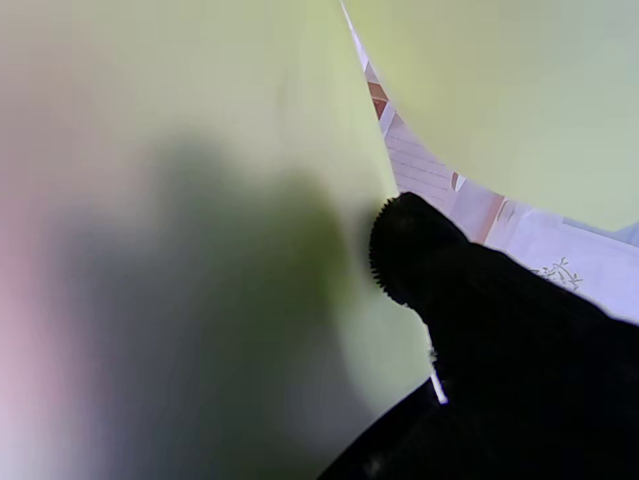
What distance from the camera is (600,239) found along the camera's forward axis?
16.31 inches

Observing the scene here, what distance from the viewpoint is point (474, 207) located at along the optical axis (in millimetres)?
466

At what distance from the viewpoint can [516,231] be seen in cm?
44.9

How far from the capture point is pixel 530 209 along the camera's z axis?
0.44 metres

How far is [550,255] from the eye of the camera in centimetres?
43.4

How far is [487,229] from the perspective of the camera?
1.513ft

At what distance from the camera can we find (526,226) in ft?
1.46

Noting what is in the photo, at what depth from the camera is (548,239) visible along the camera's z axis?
435mm
